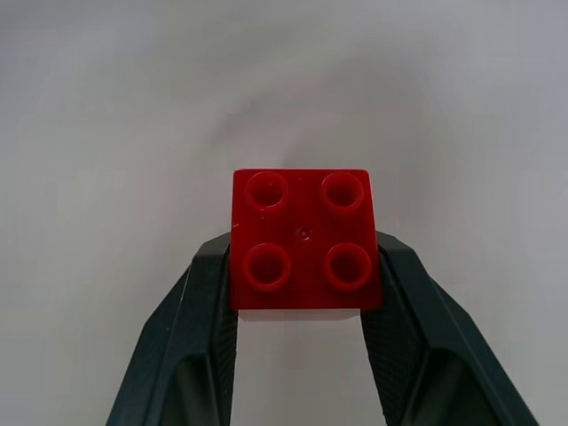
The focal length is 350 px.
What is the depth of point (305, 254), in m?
0.075
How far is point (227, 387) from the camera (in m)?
0.070
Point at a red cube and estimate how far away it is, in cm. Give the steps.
Pixel: (304, 253)
Endpoints: (230, 239), (375, 238)
Apparent size = sqrt((375 - 230)^2 + (239 - 238)^2) = 145 px
Actual size ≈ 3.2 cm
Distance from the camera = focal length * actual size / apparent size = 350 * 3.2 / 145 = 7.7 cm
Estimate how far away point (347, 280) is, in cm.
7.3
